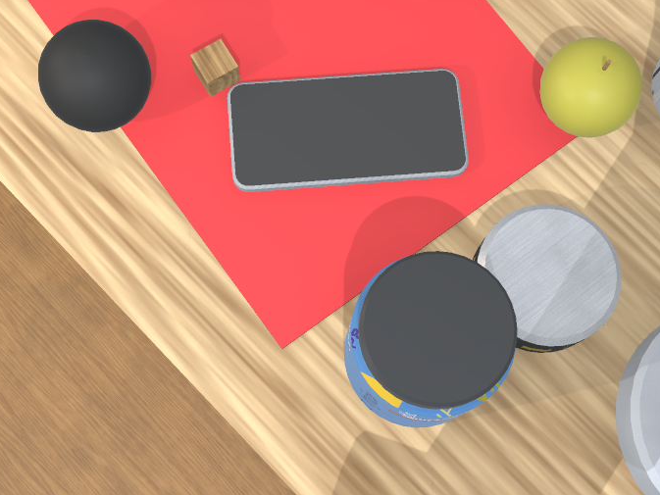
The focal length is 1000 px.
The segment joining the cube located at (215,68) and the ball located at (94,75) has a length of 3.2 inches.
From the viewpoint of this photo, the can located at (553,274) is 22.9 inches away.
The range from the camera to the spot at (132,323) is 58.1 inches.
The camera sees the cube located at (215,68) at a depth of 24.3 inches.
